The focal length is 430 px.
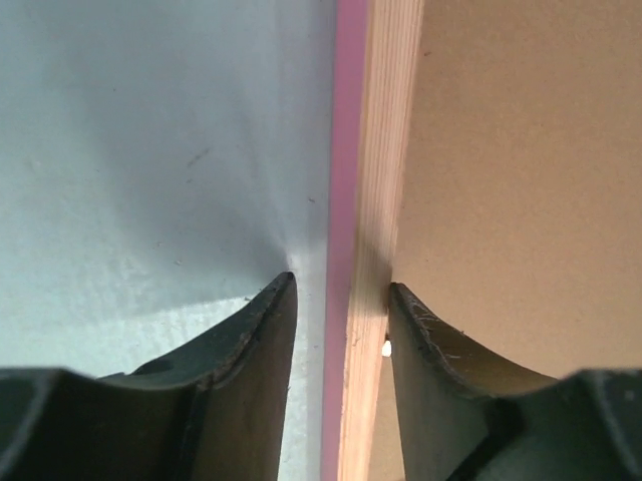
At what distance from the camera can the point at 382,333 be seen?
17.5 cm

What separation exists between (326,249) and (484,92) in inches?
2.97

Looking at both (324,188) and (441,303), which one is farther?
(441,303)

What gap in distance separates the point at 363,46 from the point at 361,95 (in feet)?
0.043

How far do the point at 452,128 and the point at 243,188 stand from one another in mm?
73

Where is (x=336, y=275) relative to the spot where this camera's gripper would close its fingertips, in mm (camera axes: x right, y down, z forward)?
(0, -6, 6)

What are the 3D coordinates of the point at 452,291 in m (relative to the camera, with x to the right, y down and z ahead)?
(0.056, 0.022, 0.181)

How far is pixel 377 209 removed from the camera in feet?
0.466

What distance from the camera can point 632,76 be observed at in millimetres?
160

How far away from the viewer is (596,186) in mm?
181

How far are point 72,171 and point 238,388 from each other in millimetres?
78

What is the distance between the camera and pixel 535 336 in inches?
8.50

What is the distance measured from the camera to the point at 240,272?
146 millimetres

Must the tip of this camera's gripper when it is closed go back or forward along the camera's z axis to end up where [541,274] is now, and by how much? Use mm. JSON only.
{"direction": "forward", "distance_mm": 46}

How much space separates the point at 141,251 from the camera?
0.430ft

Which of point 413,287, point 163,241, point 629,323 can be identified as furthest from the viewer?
point 629,323

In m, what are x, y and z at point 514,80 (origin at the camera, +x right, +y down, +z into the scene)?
(0.066, -0.055, 0.144)

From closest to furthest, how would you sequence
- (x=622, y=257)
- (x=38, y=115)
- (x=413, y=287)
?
(x=38, y=115)
(x=413, y=287)
(x=622, y=257)

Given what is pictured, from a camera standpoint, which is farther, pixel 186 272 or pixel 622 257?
pixel 622 257

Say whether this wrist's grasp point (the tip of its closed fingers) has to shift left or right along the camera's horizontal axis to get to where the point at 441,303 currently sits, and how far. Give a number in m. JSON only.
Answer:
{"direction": "right", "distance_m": 0.046}

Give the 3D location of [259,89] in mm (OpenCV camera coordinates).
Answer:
(-17, -42, 121)

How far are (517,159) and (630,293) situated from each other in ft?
0.432

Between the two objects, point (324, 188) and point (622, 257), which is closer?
point (324, 188)

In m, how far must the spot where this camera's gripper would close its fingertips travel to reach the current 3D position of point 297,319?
0.020

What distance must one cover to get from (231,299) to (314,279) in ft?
0.099

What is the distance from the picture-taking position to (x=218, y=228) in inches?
5.36

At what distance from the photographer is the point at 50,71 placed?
0.339 ft
